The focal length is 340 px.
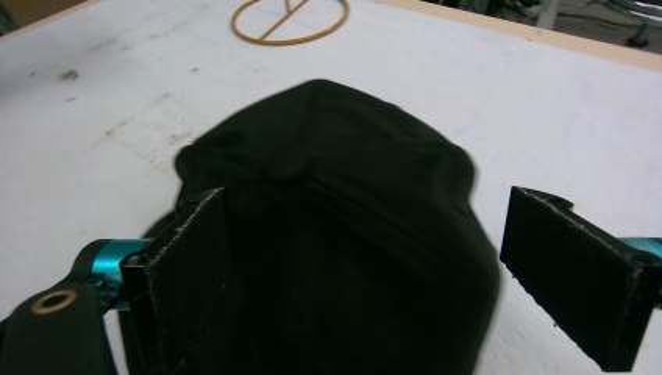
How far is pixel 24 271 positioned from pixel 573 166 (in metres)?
0.406

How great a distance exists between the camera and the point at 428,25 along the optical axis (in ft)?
1.330

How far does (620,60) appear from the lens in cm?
33.5

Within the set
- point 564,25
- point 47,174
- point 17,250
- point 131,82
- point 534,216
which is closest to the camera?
point 534,216

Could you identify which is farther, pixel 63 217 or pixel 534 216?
pixel 63 217

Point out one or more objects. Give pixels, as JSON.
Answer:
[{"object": "cap", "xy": [336, 205]}]

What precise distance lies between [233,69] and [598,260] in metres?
0.381

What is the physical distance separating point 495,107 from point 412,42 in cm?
13.3

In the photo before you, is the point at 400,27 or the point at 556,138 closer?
the point at 556,138

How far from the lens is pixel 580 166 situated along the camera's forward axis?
0.838 ft

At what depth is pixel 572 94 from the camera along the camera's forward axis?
307 millimetres

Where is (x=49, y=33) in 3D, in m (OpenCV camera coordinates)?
(-0.404, -0.221, 0.484)

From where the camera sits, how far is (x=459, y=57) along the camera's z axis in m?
0.359

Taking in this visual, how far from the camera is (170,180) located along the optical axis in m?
0.279

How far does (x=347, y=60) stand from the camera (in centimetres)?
37.2

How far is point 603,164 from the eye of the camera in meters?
0.255

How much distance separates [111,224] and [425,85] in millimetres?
299

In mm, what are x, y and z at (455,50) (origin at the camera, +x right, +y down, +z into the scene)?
(135, -148, 367)
